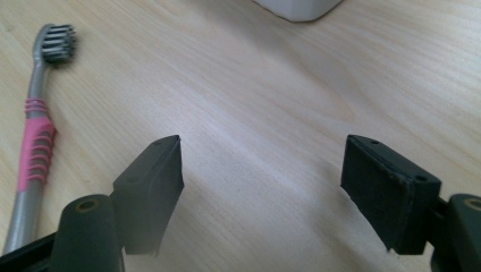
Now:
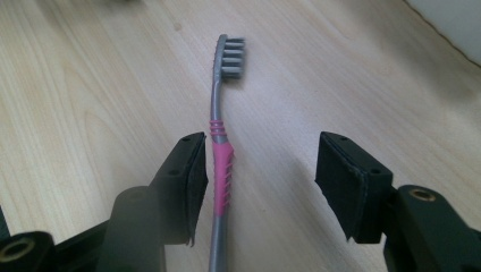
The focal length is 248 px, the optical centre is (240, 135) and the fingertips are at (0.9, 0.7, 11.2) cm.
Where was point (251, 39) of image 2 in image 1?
[86, 29]
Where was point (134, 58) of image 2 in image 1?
out of view
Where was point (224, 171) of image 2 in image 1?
[31, 143]
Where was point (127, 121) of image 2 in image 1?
out of view
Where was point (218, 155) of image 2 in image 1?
[28, 129]
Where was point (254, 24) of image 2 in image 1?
[90, 16]
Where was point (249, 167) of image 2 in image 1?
[74, 140]
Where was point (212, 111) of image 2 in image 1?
[30, 90]
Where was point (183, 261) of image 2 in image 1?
out of view
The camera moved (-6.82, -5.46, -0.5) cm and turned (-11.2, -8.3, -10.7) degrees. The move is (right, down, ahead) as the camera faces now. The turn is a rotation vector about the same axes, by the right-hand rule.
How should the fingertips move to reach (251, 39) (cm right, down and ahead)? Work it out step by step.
Match in image 1: (86, 29)
Lens distortion: small
Without the rotation = (86, 29) rotated by (11.2, 8.3, 10.7) degrees = (144, -49)
Disparity in x = 144 − 251 = -107 px
Pixels from centre = 144 − 240 = -96 px
Depth = (focal length × move right − pixels from centre × move ahead) / disparity = (248 × (-6.82) − (-96) × (-0.5)) / (-107) = (-1691.36 − 48) / (-107) = -1739.36 / (-107) = 16.3 cm
Right of the camera = (x − centre x) × depth / focal length = (251 − 240) × 16.3 / 248 = 0.7 cm
Down from the camera = (y − centre y) × depth / focal length = (39 − 135) × 16.3 / 248 = -6.3 cm
Offset = (right, down, depth) − fingertips = (0.7, -6.3, 16.3) − (0.9, 0.7, 11.2) = (-0.2, -7.0, 5.1) cm
Is that point where the fingertips would close? no
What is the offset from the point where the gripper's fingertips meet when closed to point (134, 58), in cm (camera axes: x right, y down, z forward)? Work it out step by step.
Match in image 1: out of view, so can't triangulate
Estimated depth ≈ 16.6 cm
Right of the camera = (x − centre x) × depth / focal length = (134 − 240) × 16.6 / 248 = -7.1 cm
Down from the camera = (y − centre y) × depth / focal length = (58 − 135) × 16.6 / 248 = -5.2 cm
Offset = (right, down, depth) − fingertips = (-7.1, -5.2, 16.6) − (0.9, 0.7, 11.2) = (-8.0, -5.9, 5.4) cm
Is that point where the fingertips would close? no
